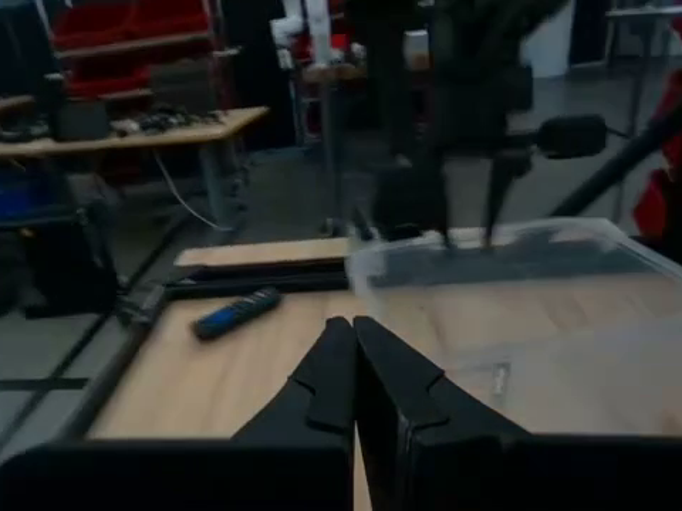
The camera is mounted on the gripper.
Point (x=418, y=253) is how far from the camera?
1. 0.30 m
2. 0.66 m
2.
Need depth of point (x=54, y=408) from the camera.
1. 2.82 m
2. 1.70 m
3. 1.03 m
2.
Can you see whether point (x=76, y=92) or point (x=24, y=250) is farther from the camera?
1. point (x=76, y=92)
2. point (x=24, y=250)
1.
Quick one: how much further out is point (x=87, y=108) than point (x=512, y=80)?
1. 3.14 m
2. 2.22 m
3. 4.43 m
2.
